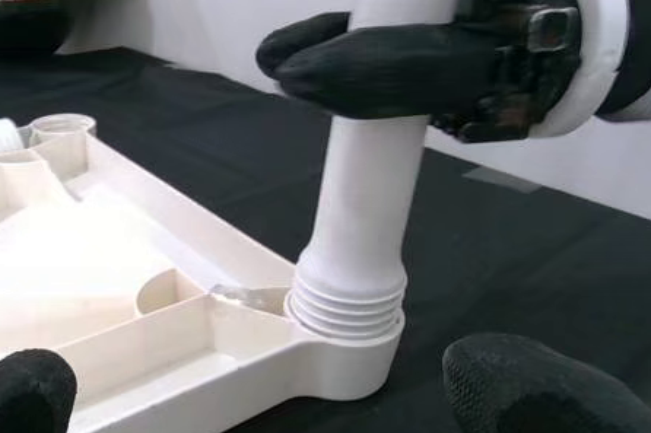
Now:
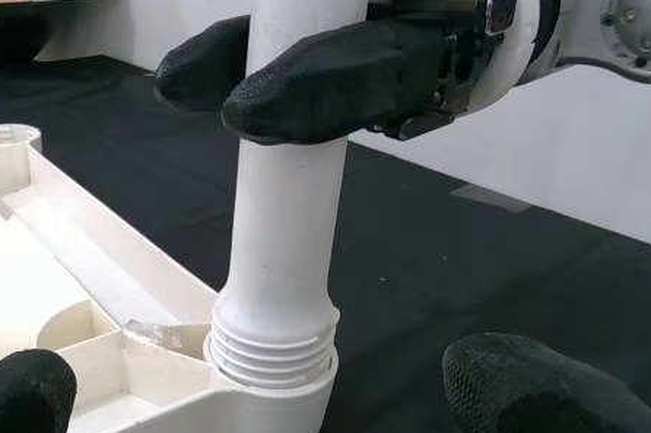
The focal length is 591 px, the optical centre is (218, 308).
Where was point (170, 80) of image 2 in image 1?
moved
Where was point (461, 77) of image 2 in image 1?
moved
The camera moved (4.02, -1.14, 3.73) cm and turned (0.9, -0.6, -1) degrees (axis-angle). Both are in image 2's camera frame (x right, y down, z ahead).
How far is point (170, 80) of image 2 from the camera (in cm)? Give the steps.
Match in image 1: it moved, so can't triangulate
Depth by eye ≈ 20.3 cm
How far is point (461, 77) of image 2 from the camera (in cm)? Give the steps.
Match in image 1: it moved, so can't triangulate
Depth by eye ≈ 19.2 cm
